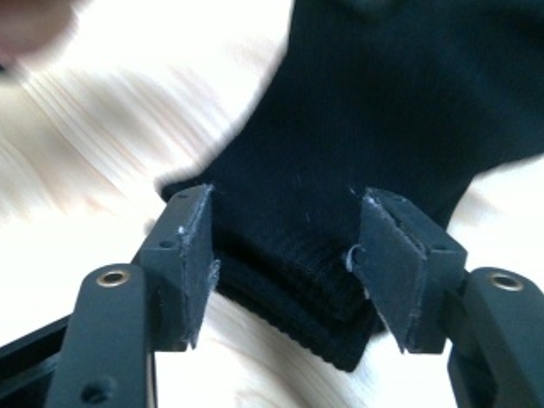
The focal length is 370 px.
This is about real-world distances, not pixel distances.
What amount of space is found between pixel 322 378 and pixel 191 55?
185 mm

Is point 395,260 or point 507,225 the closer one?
point 395,260

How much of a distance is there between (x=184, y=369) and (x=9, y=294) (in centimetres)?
7.8

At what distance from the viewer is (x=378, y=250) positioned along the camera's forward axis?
0.300 ft

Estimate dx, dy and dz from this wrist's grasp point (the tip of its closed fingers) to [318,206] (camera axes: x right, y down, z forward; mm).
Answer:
(13, -6, 22)

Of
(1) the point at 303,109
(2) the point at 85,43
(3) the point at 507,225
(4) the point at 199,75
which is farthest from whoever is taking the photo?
(2) the point at 85,43

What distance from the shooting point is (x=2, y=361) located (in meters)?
0.06

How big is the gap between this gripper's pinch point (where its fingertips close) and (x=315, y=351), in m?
0.04

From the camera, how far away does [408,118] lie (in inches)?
6.24

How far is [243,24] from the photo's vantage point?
0.23 meters

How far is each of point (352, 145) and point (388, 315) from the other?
0.09 metres

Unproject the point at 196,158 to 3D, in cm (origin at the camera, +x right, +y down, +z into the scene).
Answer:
(-3.6, -2.1, 17.3)

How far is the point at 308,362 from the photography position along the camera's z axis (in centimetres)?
12.2

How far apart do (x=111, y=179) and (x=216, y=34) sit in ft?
0.38

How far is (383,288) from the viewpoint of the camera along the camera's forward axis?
8.8cm

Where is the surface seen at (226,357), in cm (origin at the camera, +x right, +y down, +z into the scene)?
(-1.5, 5.2, 12.4)

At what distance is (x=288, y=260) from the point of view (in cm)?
11.1

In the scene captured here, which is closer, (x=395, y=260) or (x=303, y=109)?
(x=395, y=260)

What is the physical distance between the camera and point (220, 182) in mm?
149

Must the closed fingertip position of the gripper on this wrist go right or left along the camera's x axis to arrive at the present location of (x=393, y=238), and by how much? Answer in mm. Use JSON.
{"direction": "right", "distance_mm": 23}

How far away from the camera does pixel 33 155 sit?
0.18m

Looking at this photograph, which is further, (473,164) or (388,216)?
(473,164)

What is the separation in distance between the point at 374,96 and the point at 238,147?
6.3 centimetres

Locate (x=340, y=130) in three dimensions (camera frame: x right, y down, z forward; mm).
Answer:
(30, -32, 161)

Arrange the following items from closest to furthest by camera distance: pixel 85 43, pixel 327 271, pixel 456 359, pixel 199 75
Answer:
pixel 456 359, pixel 327 271, pixel 199 75, pixel 85 43

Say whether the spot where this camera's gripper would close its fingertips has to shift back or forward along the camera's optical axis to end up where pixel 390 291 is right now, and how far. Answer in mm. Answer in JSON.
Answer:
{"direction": "back", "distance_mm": 27}
